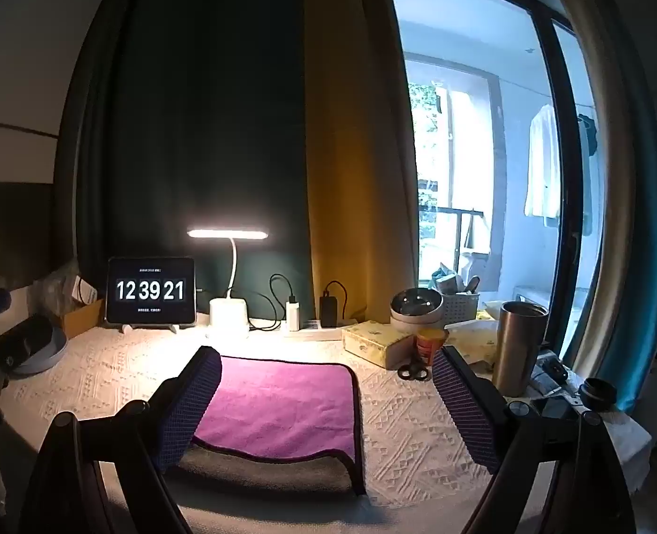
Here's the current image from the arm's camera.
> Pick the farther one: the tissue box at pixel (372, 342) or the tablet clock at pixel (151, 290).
The tablet clock
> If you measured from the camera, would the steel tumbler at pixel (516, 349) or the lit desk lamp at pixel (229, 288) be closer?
The steel tumbler
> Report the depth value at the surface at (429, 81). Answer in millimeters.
1872 mm
